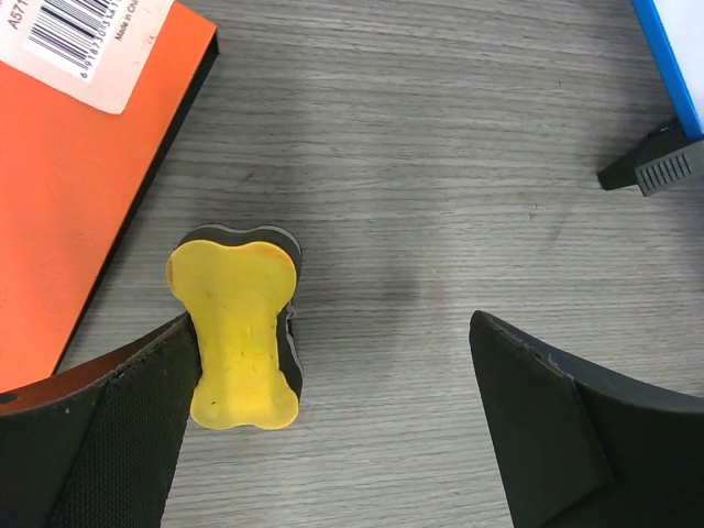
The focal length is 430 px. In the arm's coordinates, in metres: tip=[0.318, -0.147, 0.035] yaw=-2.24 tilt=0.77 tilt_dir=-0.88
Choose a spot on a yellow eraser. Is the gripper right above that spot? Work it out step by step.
Yellow eraser: pixel (239, 331)
Where the gripper would land: (332, 305)
Gap right in the picture ≈ -0.035 m
Gap up in the picture ≈ 0.001 m
Picture right, in the arm's axes = (cos(yaw), sin(yaw)) = (cos(-2.24), sin(-2.24)) = (-0.620, -0.784)
Picture up, in the arm's axes = (-sin(yaw), cos(yaw)) = (0.784, -0.620)
Move = gap right × picture right + gap up × picture up = -0.035 × (-0.620, -0.784) + 0.001 × (0.784, -0.620) = (0.022, 0.027) m
Target = tip + move = (0.318, -0.147) + (0.022, 0.027) = (0.340, -0.120) m
Length of the move = √(0.022² + 0.027²) = 0.035 m
Lined up (within 0.02 m)? 0.035 ≥ 0.02, so no
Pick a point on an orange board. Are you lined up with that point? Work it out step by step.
Orange board: pixel (66, 165)
Where the gripper would land: (332, 305)
Gap right in the picture ≈ -0.085 m
Gap up in the picture ≈ 0.050 m
Picture right, in the arm's axes = (cos(yaw), sin(yaw)) = (cos(-2.24), sin(-2.24)) = (-0.620, -0.784)
Picture up, in the arm's axes = (-sin(yaw), cos(yaw)) = (0.784, -0.620)
Move = gap right × picture right + gap up × picture up = -0.085 × (-0.620, -0.784) + 0.050 × (0.784, -0.620) = (0.092, 0.036) m
Target = tip + move = (0.318, -0.147) + (0.092, 0.036) = (0.410, -0.111) m
Length of the move = √(0.092² + 0.036²) = 0.099 m
Lined up (within 0.02 m)? 0.099 ≥ 0.02, so no
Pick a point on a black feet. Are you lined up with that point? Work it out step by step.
Black feet: pixel (655, 167)
Where the gripper would land: (332, 305)
Gap right in the picture ≈ 0.120 m
Gap up in the picture ≈ 0.054 m
Picture right, in the arm's axes = (cos(yaw), sin(yaw)) = (cos(-2.24), sin(-2.24)) = (-0.620, -0.784)
Picture up, in the arm's axes = (-sin(yaw), cos(yaw)) = (0.784, -0.620)
Move = gap right × picture right + gap up × picture up = 0.120 × (-0.620, -0.784) + 0.054 × (0.784, -0.620) = (-0.032, -0.128) m
Target = tip + move = (0.318, -0.147) + (-0.032, -0.128) = (0.286, -0.275) m
Length of the move = √((-0.032)² + (-0.128)²) = 0.132 m
Lined up (within 0.02 m)? 0.132 ≥ 0.02, so no
